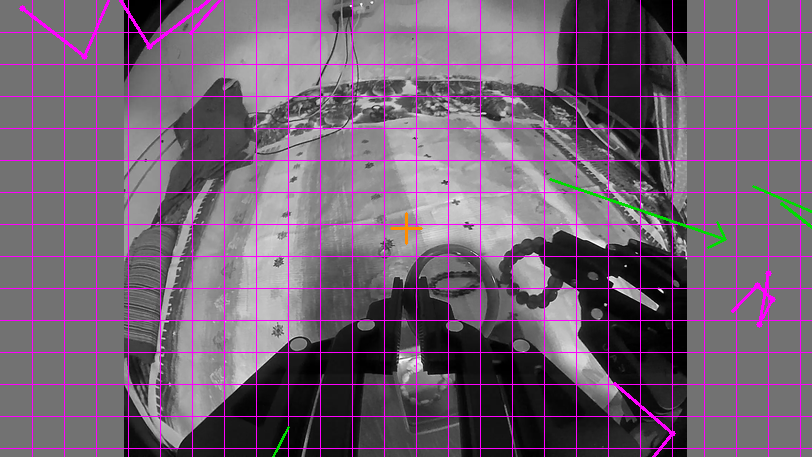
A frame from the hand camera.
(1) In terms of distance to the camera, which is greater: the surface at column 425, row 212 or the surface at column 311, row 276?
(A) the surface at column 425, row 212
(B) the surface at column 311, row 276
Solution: A
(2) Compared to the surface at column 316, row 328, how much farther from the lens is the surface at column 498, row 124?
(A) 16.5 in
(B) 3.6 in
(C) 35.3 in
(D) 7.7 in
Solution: A
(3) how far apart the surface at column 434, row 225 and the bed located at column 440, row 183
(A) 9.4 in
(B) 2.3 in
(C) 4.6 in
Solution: C
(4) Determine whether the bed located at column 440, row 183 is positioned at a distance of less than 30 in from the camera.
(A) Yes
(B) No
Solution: A
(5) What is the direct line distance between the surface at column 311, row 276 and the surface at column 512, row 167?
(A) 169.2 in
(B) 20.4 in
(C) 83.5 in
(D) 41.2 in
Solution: B
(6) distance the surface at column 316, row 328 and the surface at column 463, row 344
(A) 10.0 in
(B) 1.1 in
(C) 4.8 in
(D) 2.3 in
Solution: A
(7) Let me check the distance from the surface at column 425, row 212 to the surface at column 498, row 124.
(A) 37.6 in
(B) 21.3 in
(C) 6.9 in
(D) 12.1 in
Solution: B
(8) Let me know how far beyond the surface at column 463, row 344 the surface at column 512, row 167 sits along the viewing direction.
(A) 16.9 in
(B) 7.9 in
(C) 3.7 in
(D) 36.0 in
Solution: A
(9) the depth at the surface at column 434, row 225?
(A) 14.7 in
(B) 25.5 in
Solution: A
